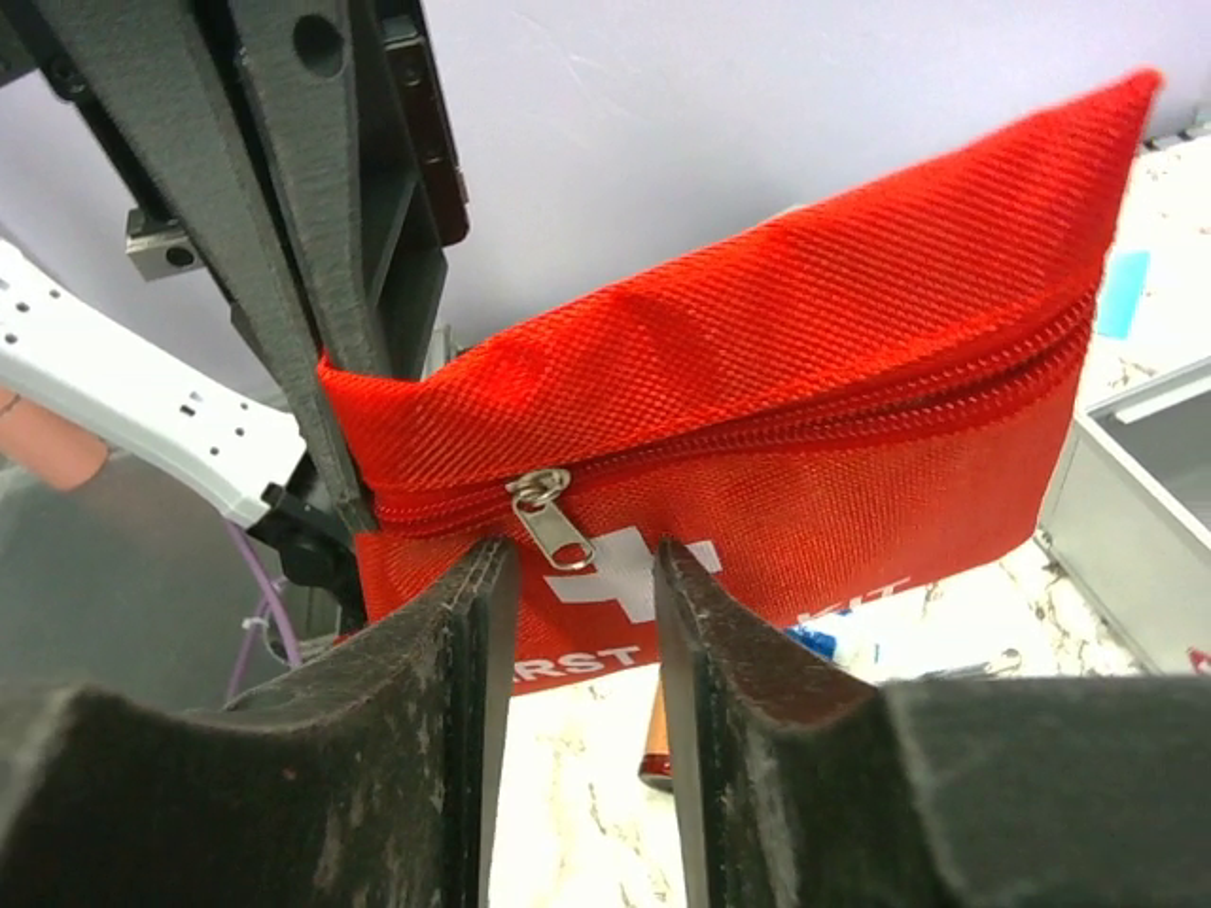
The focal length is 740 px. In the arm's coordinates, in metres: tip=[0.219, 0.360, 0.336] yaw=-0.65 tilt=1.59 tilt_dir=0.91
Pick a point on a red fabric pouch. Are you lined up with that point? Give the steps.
Red fabric pouch: pixel (825, 398)
Where the gripper would land, going straight down: (582, 556)
Gap right in the picture ≈ 0.049 m
Gap up in the picture ≈ 0.001 m
Picture right, in the arm's axes = (cos(yaw), sin(yaw)) = (cos(-0.65), sin(-0.65)) = (0.796, -0.605)
Picture up, in the arm's axes = (-sin(yaw), cos(yaw)) = (0.605, 0.796)
Move = gap right * picture right + gap up * picture up = 0.049 * (0.796, -0.605) + 0.001 * (0.605, 0.796) = (0.040, -0.029) m
New position = tip + move = (0.219, 0.360) + (0.040, -0.029) = (0.259, 0.331) m
Length of the move = sqrt(0.040^2 + (-0.029)^2) = 0.049 m
Lined up (within 0.02 m)? 0.049 >= 0.02, so no
